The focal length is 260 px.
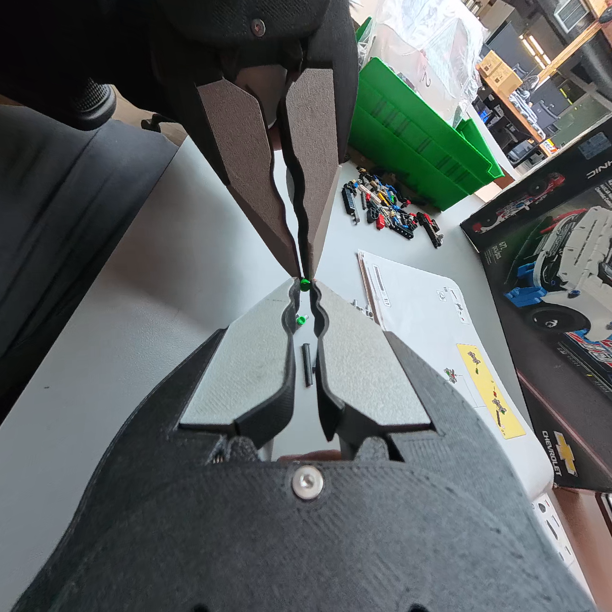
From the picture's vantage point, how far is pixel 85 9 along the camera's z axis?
0.530 feet

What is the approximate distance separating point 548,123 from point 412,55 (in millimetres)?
3567

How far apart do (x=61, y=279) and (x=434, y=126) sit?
486 millimetres

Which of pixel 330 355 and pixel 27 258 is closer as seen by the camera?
pixel 330 355

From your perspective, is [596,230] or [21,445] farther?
[596,230]

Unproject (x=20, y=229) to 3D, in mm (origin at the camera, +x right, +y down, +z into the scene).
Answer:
(-231, -62, 208)

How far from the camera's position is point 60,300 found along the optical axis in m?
0.225

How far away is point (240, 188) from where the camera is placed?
127 millimetres

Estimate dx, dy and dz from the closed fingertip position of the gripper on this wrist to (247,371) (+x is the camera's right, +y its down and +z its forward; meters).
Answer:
(-0.017, 0.034, -0.074)

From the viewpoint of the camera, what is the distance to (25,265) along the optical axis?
0.206m

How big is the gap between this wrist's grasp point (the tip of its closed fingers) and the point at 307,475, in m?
0.112

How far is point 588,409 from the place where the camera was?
0.955 feet

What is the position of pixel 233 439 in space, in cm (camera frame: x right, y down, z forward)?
(-1.8, 3.2, 6.2)

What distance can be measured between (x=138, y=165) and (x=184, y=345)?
244mm

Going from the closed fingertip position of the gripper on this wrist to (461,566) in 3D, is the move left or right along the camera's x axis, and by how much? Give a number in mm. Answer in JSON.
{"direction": "right", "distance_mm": 25}

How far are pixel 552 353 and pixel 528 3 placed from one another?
24.394 ft

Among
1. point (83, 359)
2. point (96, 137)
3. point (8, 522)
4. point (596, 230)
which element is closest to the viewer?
point (8, 522)

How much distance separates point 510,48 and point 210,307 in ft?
20.846

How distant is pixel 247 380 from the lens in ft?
0.248

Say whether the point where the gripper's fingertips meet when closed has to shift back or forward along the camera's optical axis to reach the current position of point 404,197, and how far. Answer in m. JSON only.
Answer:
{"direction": "forward", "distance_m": 0.271}

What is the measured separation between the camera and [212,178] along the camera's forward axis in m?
0.232

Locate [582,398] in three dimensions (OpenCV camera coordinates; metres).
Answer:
(0.322, 0.107, 0.299)

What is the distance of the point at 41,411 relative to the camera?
0.116m

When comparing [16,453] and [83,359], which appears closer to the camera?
[16,453]

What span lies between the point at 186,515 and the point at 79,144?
0.350 meters

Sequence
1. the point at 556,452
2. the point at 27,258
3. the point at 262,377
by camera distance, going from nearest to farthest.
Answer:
the point at 262,377 < the point at 27,258 < the point at 556,452

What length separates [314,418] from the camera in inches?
7.12
